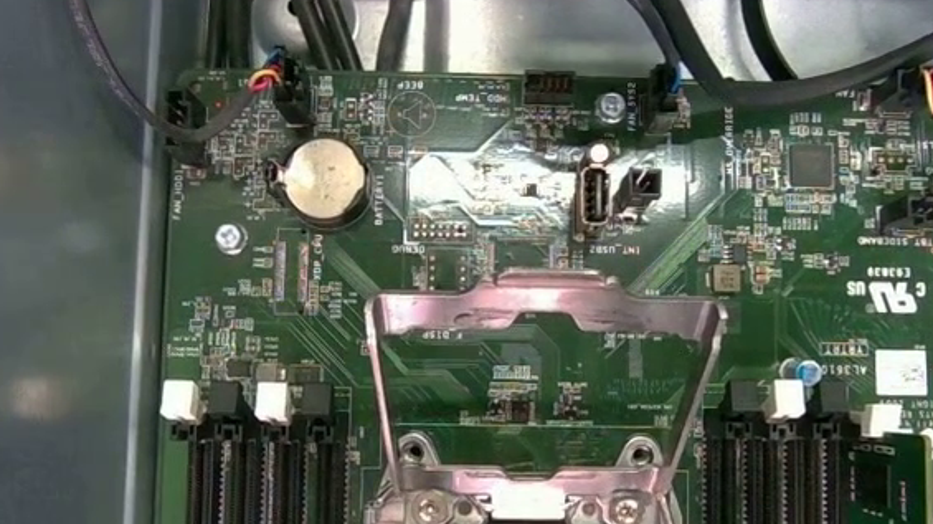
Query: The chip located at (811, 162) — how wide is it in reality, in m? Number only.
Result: 0.012
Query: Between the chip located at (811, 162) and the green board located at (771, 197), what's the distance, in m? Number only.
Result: 0.014
